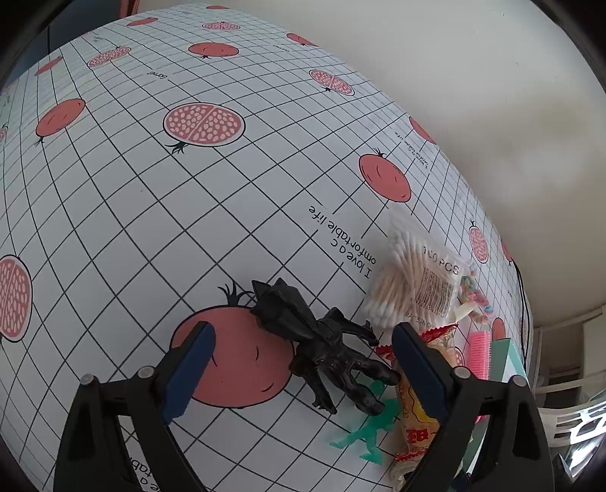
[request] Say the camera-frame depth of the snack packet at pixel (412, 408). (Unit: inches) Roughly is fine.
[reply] I'd say 5 in.
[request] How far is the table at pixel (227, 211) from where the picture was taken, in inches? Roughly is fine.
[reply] The depth is 6 in.
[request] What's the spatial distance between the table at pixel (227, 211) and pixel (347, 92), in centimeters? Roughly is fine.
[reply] Close to 26 cm.
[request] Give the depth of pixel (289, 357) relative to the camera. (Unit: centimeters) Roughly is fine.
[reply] It's about 13 cm away.
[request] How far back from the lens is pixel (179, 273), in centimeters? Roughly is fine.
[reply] It's 12 cm away.
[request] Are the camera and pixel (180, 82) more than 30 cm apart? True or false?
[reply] false
